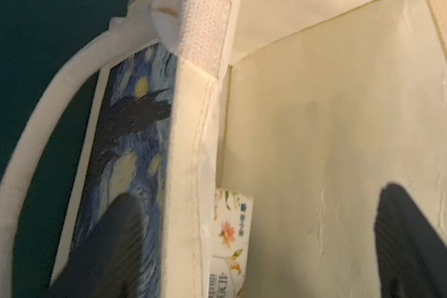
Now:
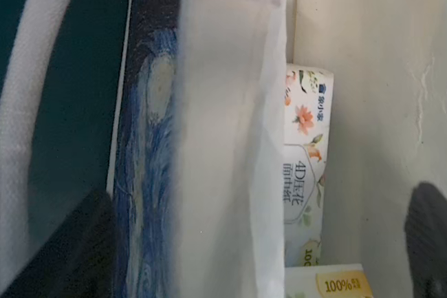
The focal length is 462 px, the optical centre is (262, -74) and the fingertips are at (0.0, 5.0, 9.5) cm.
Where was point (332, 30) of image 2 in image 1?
[253, 163]
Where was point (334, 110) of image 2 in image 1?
[253, 230]
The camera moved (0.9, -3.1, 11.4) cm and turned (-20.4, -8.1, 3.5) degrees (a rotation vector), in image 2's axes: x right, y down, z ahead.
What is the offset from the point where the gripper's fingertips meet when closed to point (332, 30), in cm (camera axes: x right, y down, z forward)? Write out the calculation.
Same point in image 1: (253, 163)
Lens distortion: small, but non-square pixels can throw off triangulation
Estimated depth ≈ 33.8 cm
Right of the camera ≈ 5.1 cm
Down from the camera ≈ 7.1 cm
Offset = (right, down, depth) − fingertips = (5.1, 7.1, 33.8) − (0.0, 5.0, 9.5) = (5.1, 2.1, 24.3) cm
If I closed now, would that point be between the fingertips? no
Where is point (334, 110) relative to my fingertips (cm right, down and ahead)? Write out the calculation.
Same point in image 1: (253, 230)
Lens distortion: small, but non-square pixels can throw off triangulation
Estimated depth ≈ 33.2 cm
Right of the camera ≈ 5.2 cm
Down from the camera ≈ 12.3 cm
Offset = (right, down, depth) − fingertips = (5.2, 12.3, 33.2) − (0.0, 5.0, 9.5) = (5.2, 7.3, 23.7) cm
If I closed now, would that point be between the fingertips? no
